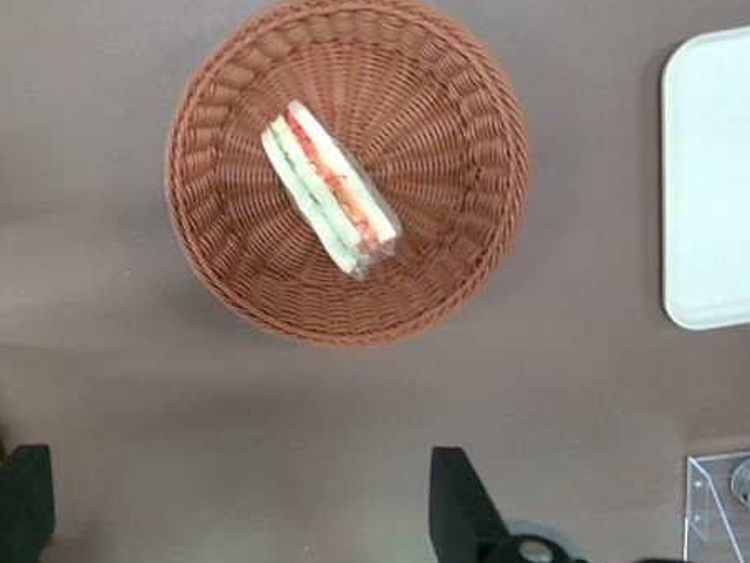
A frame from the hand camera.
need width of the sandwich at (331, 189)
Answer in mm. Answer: 55mm
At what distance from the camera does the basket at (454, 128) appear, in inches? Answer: 21.4in
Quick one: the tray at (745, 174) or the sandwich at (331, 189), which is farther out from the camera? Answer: the tray
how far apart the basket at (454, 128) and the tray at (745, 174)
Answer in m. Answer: 0.265m
